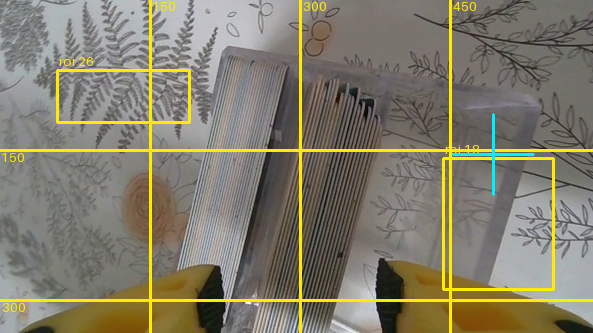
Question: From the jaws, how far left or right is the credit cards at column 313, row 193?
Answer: Right by 0.004 m

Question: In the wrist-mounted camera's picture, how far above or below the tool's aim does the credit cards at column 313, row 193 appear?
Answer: Up by 0.007 m

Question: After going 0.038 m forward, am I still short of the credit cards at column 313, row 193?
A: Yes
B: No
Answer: B

